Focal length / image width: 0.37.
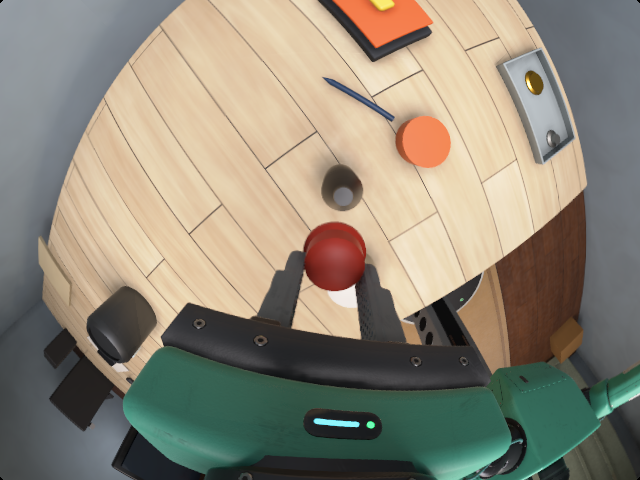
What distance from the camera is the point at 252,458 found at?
0.03 m

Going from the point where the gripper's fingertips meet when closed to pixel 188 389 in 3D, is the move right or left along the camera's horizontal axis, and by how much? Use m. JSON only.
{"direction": "left", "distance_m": 0.040}

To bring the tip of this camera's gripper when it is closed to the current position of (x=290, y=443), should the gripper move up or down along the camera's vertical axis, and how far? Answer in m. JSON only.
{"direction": "down", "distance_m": 0.023}

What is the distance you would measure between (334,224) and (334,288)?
0.136 feet

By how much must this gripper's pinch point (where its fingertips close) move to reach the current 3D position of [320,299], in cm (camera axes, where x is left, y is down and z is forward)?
(0.7, 11.6, 37.7)

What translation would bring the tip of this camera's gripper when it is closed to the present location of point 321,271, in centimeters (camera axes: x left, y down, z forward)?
(0.7, -0.1, -1.8)

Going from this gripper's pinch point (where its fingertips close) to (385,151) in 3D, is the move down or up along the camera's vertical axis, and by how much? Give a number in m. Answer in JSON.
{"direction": "up", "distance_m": 0.183}

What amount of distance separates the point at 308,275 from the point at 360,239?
0.04 meters

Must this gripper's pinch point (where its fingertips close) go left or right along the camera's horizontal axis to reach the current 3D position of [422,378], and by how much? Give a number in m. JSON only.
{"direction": "right", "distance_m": 0.024}

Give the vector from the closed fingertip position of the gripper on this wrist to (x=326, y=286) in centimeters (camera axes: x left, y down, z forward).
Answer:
(0.4, 0.9, -1.4)

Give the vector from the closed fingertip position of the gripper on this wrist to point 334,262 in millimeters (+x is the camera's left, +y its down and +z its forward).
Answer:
(-1, -7, -21)

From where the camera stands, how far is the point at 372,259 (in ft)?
1.61

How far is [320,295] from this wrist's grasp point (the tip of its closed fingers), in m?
0.39

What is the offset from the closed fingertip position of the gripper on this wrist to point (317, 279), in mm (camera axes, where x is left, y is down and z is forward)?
(9, 4, -16)

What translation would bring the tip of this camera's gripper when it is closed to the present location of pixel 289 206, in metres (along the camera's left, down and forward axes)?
(0.067, -0.086, 0.297)

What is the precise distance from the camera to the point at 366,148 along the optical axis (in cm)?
41.0

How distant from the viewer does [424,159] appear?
36.3 centimetres

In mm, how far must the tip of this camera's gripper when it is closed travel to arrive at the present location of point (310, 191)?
306

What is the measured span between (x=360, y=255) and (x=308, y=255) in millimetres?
32

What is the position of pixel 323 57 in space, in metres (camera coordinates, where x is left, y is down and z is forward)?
(-0.006, -0.330, 0.346)
